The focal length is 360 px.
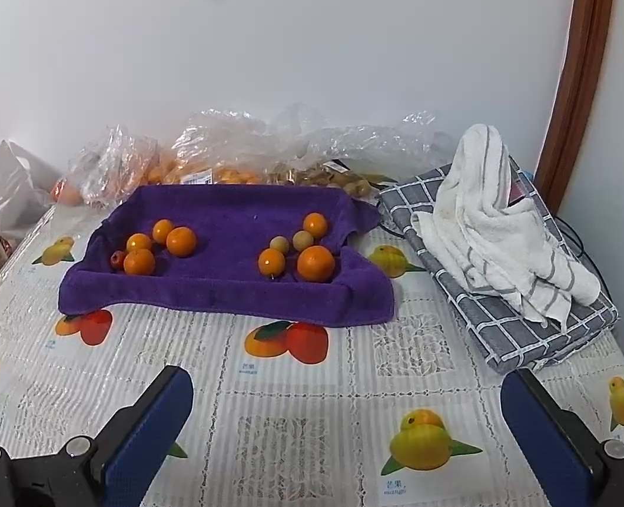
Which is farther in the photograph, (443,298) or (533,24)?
(533,24)

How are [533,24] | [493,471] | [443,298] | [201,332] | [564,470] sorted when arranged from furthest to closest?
[533,24]
[443,298]
[201,332]
[493,471]
[564,470]

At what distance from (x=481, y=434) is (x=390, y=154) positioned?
0.396m

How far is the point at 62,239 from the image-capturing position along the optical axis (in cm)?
47.9

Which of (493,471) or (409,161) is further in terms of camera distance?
(409,161)

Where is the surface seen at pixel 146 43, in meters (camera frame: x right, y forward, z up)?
(-0.299, 0.515, 0.369)

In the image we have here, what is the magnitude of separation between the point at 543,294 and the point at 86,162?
0.707 m

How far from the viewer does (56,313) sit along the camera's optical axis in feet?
1.208

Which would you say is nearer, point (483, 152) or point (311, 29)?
point (483, 152)

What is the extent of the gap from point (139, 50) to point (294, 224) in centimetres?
43.3

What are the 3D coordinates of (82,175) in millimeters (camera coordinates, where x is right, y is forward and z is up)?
(-402, 530, 136)

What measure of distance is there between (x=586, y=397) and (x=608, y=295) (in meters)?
0.261

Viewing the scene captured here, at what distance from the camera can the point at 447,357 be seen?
33.2 centimetres

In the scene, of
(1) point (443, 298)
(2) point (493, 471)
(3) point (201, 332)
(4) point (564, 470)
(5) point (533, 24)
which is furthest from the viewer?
(5) point (533, 24)

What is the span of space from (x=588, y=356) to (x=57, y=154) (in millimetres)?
1011

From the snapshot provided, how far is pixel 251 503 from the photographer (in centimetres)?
22.5

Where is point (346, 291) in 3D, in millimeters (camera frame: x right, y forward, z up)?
(34, 362, -38)

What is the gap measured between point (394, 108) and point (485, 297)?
370mm

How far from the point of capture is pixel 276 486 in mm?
237

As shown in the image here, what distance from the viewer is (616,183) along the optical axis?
16.75 inches

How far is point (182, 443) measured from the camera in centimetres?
26.3

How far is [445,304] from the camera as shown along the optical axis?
0.391 m

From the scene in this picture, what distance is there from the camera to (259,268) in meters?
0.415
